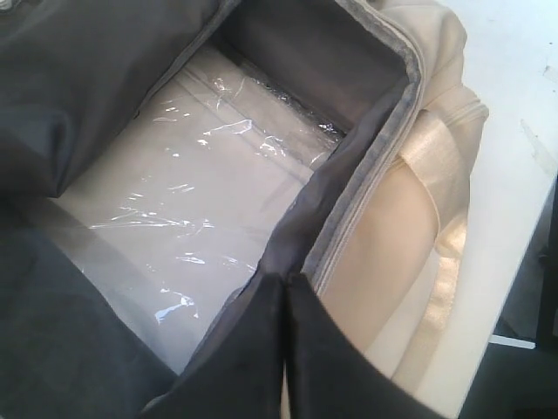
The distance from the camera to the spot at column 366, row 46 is 12.5 in.
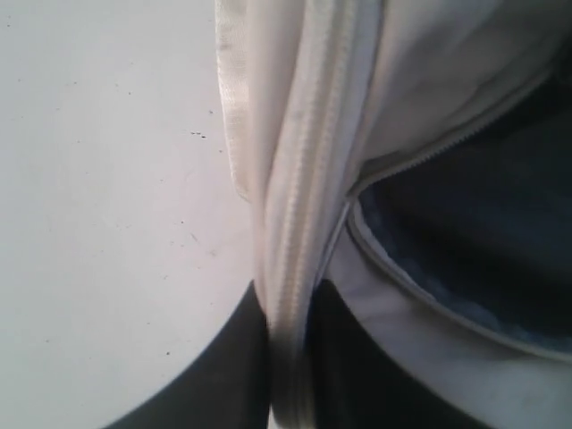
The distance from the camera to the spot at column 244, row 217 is 11.5 in.
